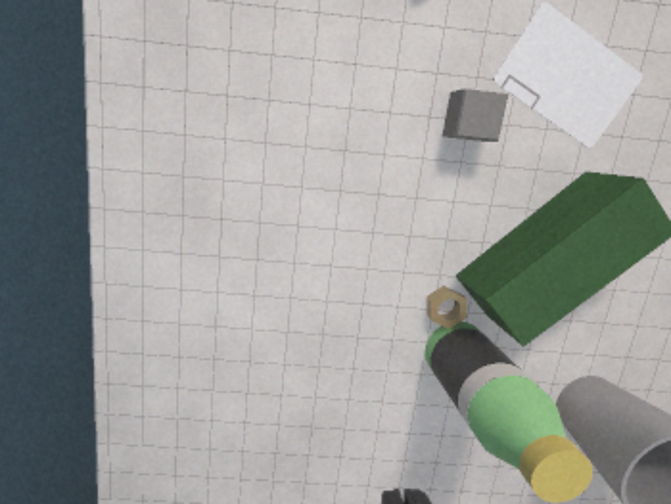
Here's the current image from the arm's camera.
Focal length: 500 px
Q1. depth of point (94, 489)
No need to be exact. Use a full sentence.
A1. Point (94, 489) is at a depth of 37 inches.

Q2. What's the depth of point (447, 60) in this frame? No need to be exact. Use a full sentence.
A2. Relative to the camera, point (447, 60) sits at a depth of 13 inches.

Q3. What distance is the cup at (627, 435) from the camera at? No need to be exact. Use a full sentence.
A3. The cup at (627, 435) is at a depth of 13 inches.

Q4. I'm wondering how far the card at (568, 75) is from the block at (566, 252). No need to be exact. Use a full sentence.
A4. The real-world distance between the block at (566, 252) and the card at (568, 75) is approximately 5 inches.

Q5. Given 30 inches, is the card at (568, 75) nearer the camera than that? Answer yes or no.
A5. Yes

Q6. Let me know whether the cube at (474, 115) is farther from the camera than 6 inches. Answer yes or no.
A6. Yes

